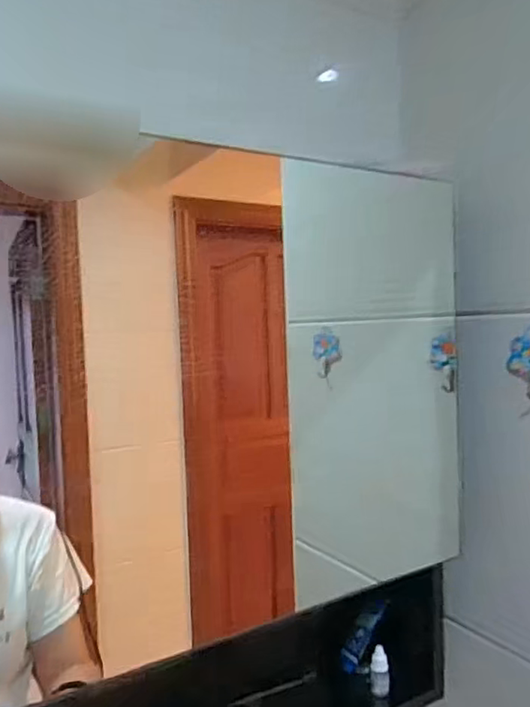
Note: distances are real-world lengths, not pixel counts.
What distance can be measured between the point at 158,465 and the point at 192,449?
14.69 inches

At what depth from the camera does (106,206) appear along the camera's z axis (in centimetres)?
204.5

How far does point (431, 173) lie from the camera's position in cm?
82.5

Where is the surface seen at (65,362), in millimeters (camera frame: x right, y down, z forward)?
(-649, 31, 1832)

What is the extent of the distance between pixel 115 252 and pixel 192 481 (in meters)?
0.985

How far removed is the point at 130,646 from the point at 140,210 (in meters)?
1.480

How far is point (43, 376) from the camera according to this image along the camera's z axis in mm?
1925

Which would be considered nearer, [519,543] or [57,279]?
[519,543]

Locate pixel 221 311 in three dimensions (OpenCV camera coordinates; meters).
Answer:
(-0.175, -0.169, 2.246)

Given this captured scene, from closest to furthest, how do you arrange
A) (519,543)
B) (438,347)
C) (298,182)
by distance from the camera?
(519,543), (438,347), (298,182)

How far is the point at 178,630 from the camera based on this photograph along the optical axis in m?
1.923

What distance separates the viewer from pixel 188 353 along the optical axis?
80.02 inches

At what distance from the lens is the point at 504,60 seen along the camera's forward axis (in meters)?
0.712

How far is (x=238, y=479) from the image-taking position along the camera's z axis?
2.377 metres

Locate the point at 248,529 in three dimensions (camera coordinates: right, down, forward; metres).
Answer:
(-0.071, 0.741, 2.367)

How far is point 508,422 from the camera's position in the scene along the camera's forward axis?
639 millimetres

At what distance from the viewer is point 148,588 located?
1901 mm

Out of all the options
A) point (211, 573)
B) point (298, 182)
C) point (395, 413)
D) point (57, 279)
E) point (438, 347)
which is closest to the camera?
point (438, 347)

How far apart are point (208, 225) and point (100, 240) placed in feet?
1.328

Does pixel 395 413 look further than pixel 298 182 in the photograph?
No

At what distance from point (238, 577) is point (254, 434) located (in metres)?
0.591

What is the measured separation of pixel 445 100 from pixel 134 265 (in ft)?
5.015

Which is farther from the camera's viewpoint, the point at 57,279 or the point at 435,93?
the point at 57,279
